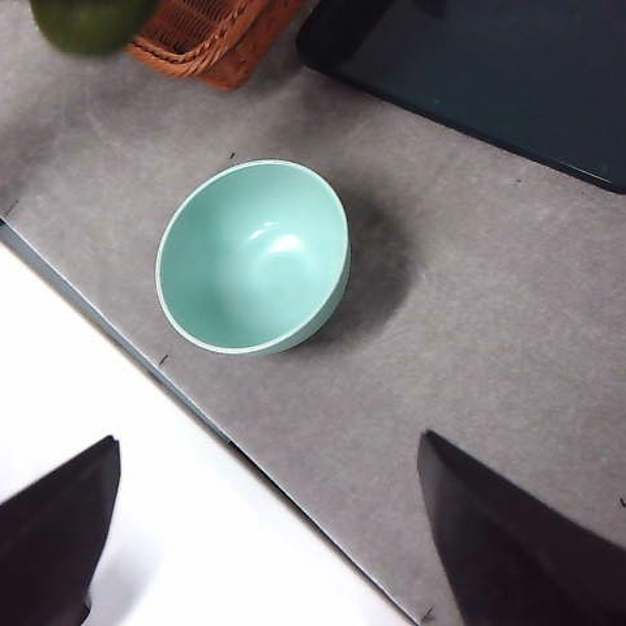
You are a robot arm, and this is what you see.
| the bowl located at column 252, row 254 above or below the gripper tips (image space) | Above. |
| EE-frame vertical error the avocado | 9 cm up. |
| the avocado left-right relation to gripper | Left. |
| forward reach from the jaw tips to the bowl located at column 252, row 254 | 27 cm. |
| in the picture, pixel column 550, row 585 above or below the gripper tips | Below. |
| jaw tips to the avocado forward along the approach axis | 15 cm. |
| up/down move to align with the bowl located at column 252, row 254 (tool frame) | 3 cm down. |
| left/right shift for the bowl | 1 cm left. |
